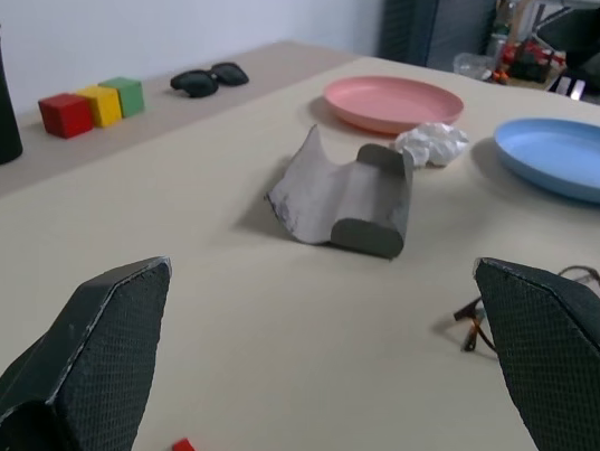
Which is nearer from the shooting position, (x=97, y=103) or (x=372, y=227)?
(x=372, y=227)

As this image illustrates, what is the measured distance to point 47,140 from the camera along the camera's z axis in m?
0.501

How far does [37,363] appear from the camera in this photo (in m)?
0.059

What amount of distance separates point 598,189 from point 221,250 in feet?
1.169

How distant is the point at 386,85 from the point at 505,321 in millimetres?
654

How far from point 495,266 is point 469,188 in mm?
389

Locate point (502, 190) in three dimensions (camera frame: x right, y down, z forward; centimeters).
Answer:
(20.7, -3.5, 45.8)

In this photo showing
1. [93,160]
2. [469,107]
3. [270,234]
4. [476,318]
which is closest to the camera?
[476,318]

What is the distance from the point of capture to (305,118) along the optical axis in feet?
1.958

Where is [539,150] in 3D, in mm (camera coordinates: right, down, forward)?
(285, -89, 534)

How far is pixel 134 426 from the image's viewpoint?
7.9 cm

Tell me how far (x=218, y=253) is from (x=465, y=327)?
18.3 cm

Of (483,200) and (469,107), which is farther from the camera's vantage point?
(469,107)

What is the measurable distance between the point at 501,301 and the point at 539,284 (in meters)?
0.014

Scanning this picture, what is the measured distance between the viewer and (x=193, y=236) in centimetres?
35.3

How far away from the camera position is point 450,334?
0.281 m

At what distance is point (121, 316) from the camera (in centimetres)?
7.4

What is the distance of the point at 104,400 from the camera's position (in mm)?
66

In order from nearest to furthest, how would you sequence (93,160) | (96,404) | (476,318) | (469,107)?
(96,404) → (476,318) → (93,160) → (469,107)

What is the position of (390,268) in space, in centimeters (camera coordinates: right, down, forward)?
(6.8, 3.2, 33.6)

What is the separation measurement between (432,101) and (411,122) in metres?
0.144

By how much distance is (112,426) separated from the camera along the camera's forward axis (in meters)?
0.068

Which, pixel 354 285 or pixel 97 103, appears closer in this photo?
pixel 354 285
